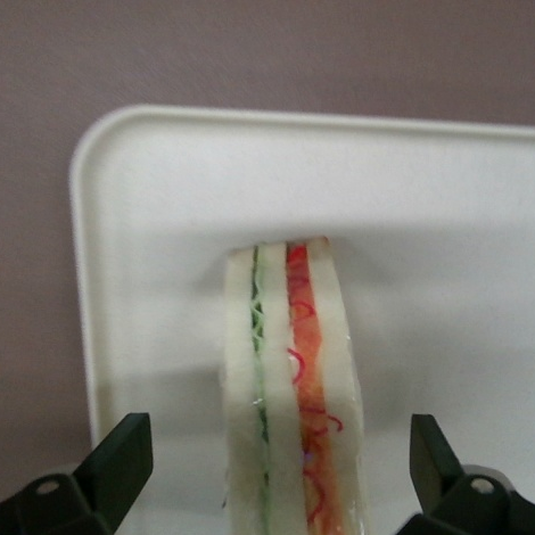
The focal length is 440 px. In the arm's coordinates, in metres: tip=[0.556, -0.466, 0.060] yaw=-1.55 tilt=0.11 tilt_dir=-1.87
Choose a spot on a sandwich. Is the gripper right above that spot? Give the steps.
Sandwich: at (293, 376)
Going straight down, the gripper lands at: (284, 420)
Gap right in the picture ≈ 0.003 m
Gap up in the picture ≈ 0.019 m
Picture right, in the arm's axes = (cos(yaw), sin(yaw)) = (cos(-1.55), sin(-1.55)) = (0.021, -1.000)
Picture up, in the arm's axes = (-sin(yaw), cos(yaw)) = (1.000, 0.021)
Move = gap right × picture right + gap up × picture up = 0.003 × (0.021, -1.000) + 0.019 × (1.000, 0.021) = (0.019, -0.003) m
Goal = tip + move = (0.556, -0.466) + (0.019, -0.003) = (0.575, -0.469) m
Distance to move = √(0.019² + (-0.003)²) = 0.019 m
Lined up (within 0.02 m)? 0.019 < 0.02, so yes
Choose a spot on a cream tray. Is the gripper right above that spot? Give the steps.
Cream tray: at (519, 228)
Going straight down, the gripper lands at: (284, 420)
Gap right in the picture ≈ 0.120 m
Gap up in the picture ≈ 0.064 m
Picture right, in the arm's axes = (cos(yaw), sin(yaw)) = (cos(-1.55), sin(-1.55)) = (0.021, -1.000)
Picture up, in the arm's axes = (-sin(yaw), cos(yaw)) = (1.000, 0.021)
Move = gap right × picture right + gap up × picture up = 0.120 × (0.021, -1.000) + 0.064 × (1.000, 0.021) = (0.067, -0.119) m
Goal = tip + move = (0.556, -0.466) + (0.067, -0.119) = (0.623, -0.585) m
Distance to move = √(0.067² + (-0.119)²) = 0.137 m
Lined up (within 0.02 m)? 0.137 ≥ 0.02, so no
